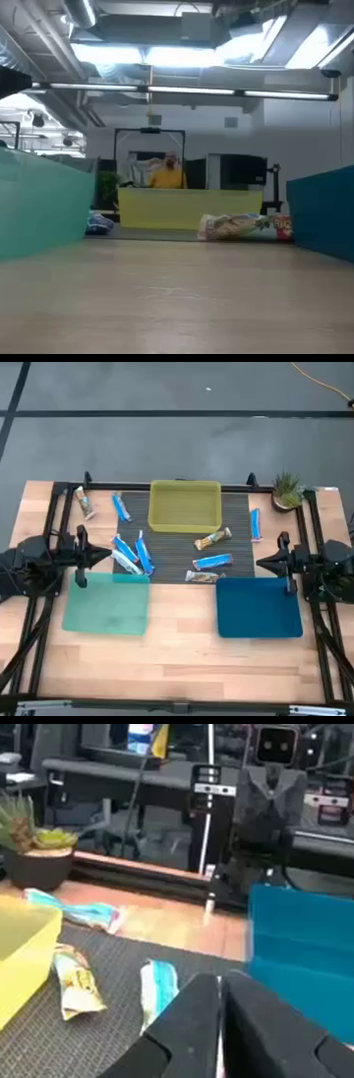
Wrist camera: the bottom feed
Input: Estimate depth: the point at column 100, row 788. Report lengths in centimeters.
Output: 110.6 cm
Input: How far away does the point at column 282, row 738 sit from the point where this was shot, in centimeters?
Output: 58.6 cm
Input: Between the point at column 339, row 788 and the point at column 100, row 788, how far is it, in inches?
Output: 25.2 in
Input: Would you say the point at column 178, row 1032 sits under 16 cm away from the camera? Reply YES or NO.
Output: YES
